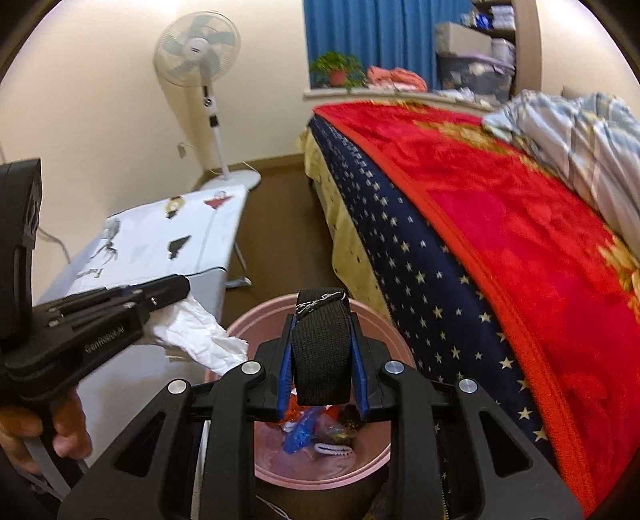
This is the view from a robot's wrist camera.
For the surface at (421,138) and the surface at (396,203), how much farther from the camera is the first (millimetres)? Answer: Something like 131 mm.
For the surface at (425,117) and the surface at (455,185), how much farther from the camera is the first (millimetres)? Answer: Something like 406 mm.
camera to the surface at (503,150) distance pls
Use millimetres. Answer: 434 mm, roughly.
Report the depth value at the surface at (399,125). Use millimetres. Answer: Its depth is about 539 mm.
